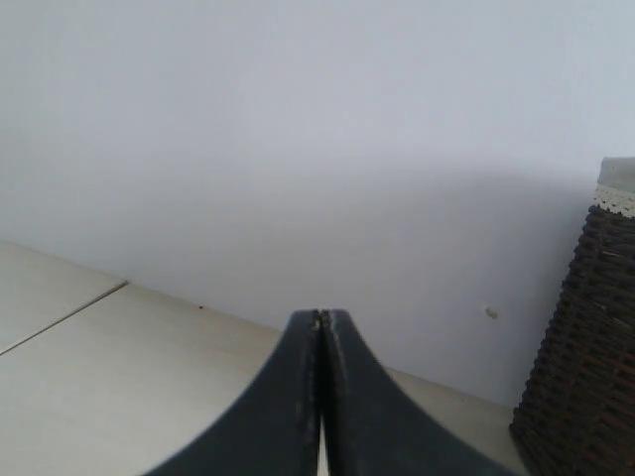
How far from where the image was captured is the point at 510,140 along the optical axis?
593 mm

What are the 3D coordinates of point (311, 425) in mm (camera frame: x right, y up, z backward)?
(-1, -32, -74)

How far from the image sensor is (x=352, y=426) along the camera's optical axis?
0.229 feet

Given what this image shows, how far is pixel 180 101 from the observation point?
26.63 inches

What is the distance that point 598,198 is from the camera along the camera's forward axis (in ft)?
1.787

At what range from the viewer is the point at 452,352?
682 millimetres

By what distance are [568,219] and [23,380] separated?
0.631 meters

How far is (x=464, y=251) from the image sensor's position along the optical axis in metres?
0.641

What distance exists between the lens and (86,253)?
2.558 ft

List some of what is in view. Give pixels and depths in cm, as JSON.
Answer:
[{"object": "pale wall", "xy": [299, 149], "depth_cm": 65.5}]

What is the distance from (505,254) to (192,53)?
48.7 centimetres

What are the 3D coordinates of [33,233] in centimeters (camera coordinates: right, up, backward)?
(-45.4, -2.8, -79.3)

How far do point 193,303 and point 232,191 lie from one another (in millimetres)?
196

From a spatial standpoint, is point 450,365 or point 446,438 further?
point 450,365

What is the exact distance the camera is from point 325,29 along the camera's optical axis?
23.89 inches

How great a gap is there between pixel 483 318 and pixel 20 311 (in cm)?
59.5

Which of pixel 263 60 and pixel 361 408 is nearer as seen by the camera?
pixel 361 408
